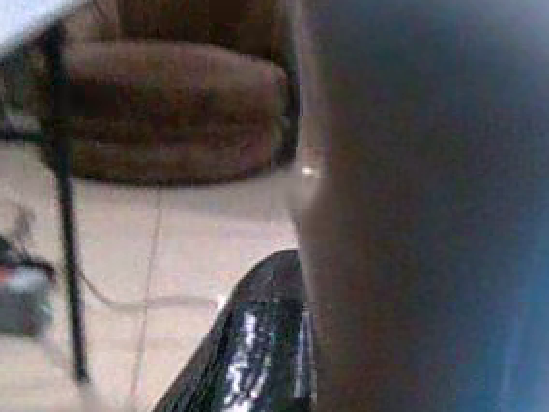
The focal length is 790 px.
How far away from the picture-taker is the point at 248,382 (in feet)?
0.207

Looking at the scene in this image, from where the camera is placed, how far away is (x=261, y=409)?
0.200 feet

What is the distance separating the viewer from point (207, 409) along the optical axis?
0.208ft

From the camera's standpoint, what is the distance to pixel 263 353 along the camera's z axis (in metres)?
0.065
